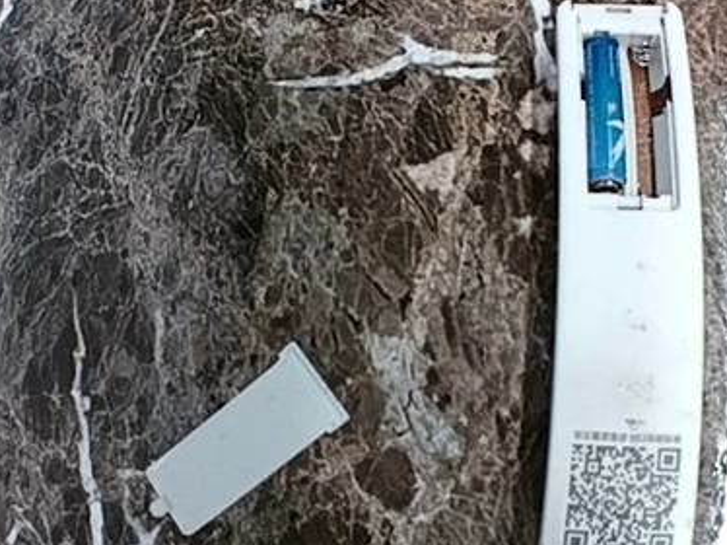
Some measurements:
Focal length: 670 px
Prompt: Am I right that the grey cover is wider than 1.2 centimeters? (yes/no)
Response: yes

Prompt: Any idea how far the remote at (623, 316) is from the blue battery at (607, 113) (cm)? Leave out the unit.
Response: 5.2

